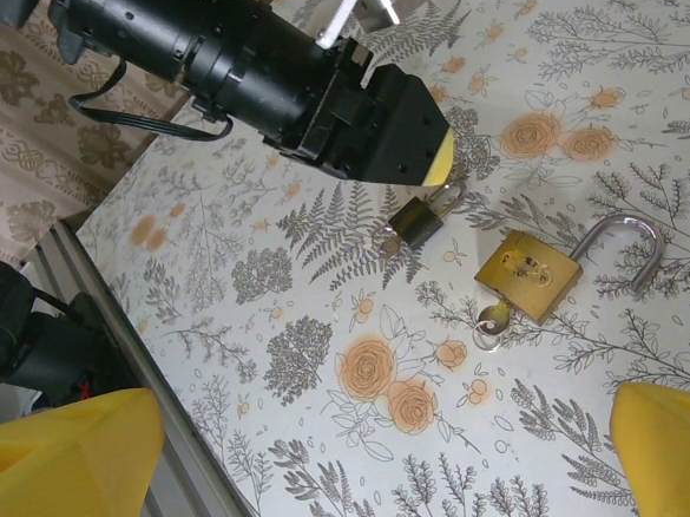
Prompt: Should you shift left or right to be lined up with the padlock at column 415, row 222?
Response: right

Prompt: If the gripper moves 4 inches in the direction it points, is it still short of the padlock at column 415, row 222, or not? (Y/N)
Response: Y.

